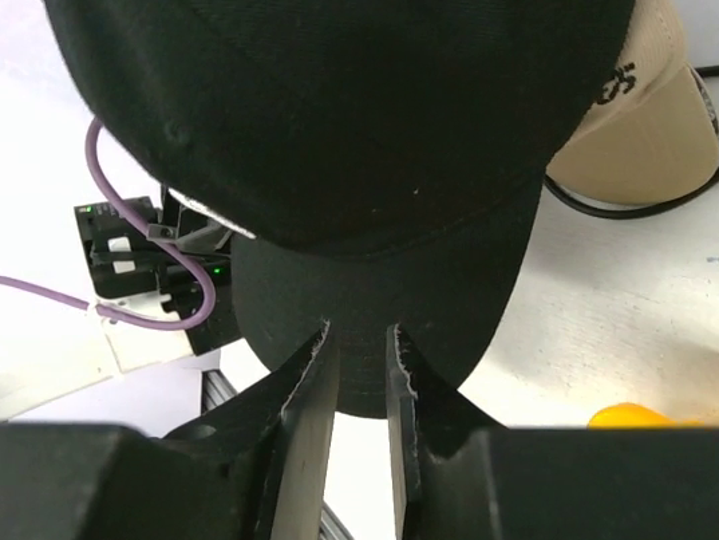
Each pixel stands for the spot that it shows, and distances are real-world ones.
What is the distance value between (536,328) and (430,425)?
10.57 inches

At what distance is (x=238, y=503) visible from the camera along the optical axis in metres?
0.053

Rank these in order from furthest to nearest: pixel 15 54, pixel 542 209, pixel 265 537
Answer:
1. pixel 15 54
2. pixel 542 209
3. pixel 265 537

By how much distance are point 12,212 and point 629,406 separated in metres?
0.776

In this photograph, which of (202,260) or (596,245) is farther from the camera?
(202,260)

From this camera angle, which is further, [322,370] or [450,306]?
[450,306]

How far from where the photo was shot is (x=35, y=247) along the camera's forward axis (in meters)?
0.740

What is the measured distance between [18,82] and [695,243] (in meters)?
0.776

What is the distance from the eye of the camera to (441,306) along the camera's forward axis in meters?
0.199

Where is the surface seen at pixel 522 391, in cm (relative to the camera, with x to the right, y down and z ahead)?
(10.6, 7.9, 33.5)

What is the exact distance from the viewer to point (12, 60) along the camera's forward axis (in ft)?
2.222

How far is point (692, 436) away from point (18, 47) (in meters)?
0.838

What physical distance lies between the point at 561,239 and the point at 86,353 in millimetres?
364

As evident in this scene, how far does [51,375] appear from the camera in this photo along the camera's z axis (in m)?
0.412

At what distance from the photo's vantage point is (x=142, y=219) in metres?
0.375

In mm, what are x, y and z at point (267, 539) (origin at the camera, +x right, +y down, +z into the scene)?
(-11, 33, 63)

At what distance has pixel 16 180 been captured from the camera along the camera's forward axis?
27.95 inches

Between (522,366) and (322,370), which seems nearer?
(322,370)

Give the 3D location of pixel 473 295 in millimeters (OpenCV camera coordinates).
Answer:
(43, 10, 197)

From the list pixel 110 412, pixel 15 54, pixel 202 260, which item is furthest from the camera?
pixel 110 412

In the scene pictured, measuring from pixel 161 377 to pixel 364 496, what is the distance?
0.512 meters

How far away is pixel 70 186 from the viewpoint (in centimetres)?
74.4

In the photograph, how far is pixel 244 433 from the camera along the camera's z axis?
0.243 feet
